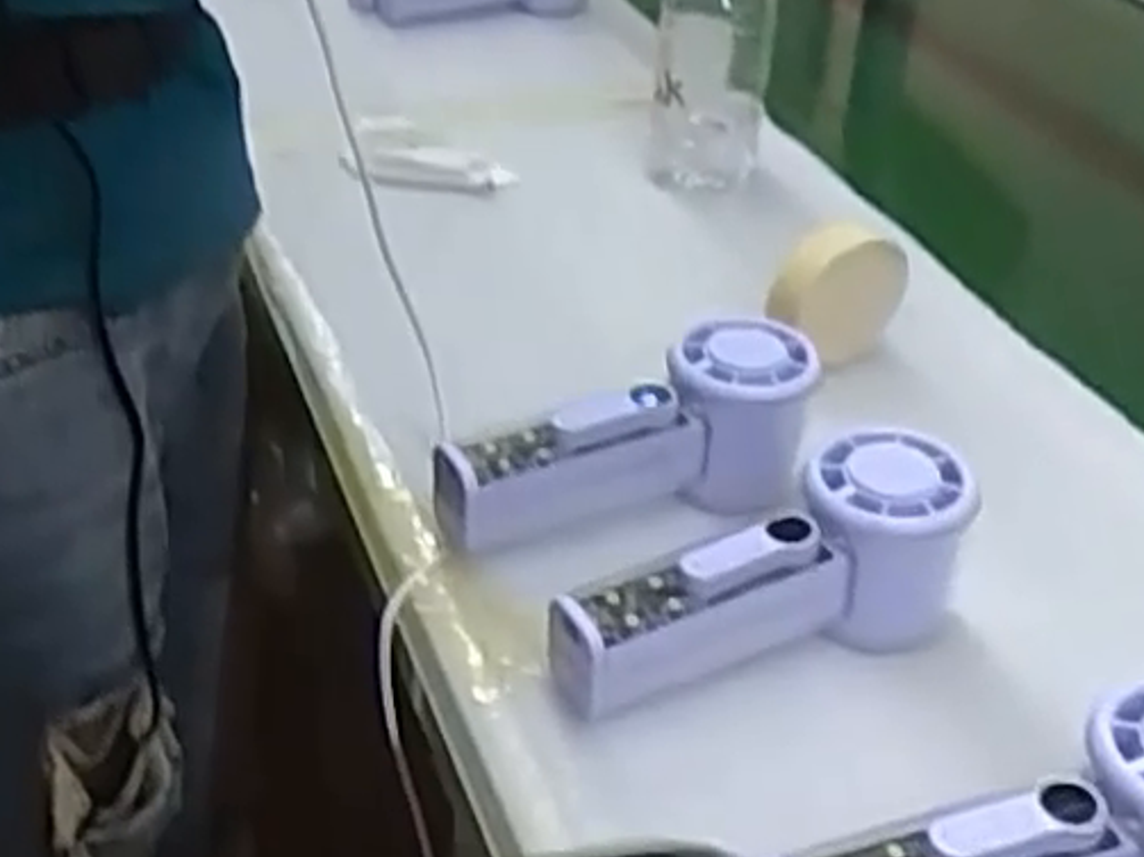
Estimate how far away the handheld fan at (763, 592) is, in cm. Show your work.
Edges: (547, 616), (974, 516)
True size: about 14.7 cm
Size in pixels = sqrt((974 - 547)^2 + (616 - 516)^2) = 439 px
Focal length: about 1560 px
Distance from the camera = focal length * true size / size in pixels = 1560 * 14.7 / 439 = 52.2 cm
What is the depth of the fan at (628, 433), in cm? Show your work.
Edges: (432, 461), (807, 403)
True size: about 14.3 cm
Size in pixels = sqrt((807 - 432)^2 + (461 - 403)^2) = 379 px
Distance from the camera = focal length * true size / size in pixels = 1560 * 14.3 / 379 = 58.9 cm
